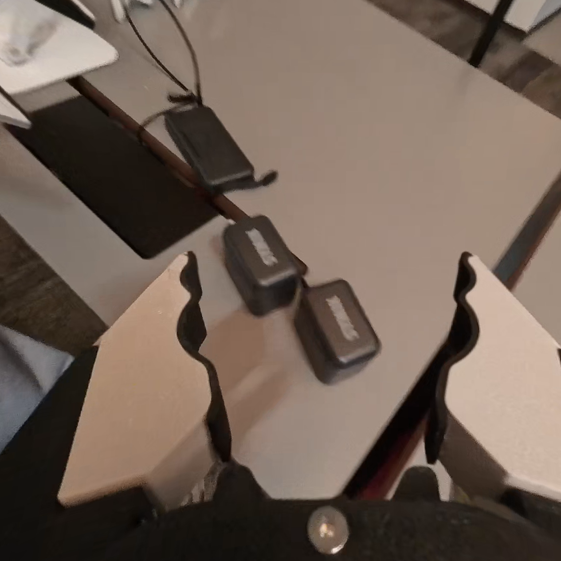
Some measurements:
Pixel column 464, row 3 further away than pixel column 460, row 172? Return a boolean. true
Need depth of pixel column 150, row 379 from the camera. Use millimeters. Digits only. 81
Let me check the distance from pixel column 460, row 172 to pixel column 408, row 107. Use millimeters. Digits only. 147
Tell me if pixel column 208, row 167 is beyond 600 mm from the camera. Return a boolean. false
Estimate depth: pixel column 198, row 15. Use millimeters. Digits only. 612
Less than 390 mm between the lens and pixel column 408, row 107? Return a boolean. false
